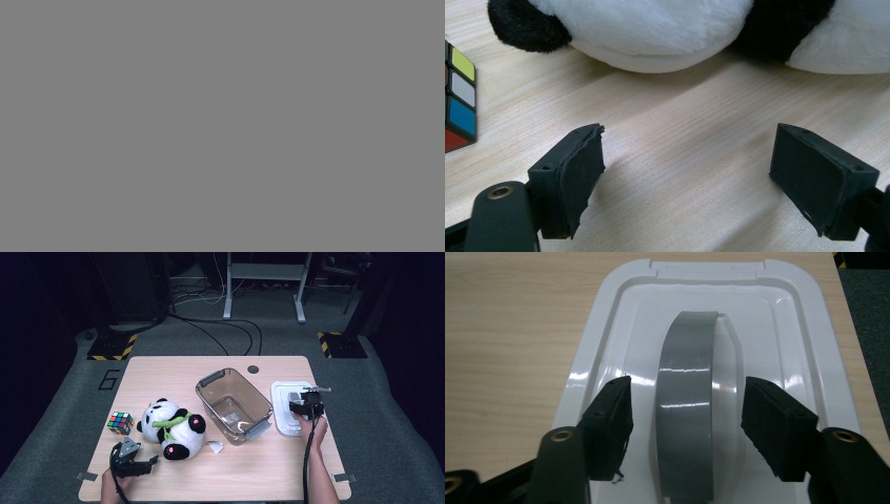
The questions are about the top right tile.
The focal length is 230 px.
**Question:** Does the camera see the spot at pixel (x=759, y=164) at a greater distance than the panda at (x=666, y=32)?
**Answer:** Yes.

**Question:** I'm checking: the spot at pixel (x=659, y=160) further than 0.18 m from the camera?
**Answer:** No.

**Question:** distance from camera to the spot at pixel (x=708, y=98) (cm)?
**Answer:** Approx. 12.4 cm.

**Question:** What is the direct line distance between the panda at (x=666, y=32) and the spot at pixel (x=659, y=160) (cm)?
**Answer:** Approx. 5.7 cm.

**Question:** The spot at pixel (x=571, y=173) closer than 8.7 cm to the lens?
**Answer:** Yes.

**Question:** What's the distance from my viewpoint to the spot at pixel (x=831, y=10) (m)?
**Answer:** Approx. 0.076 m.

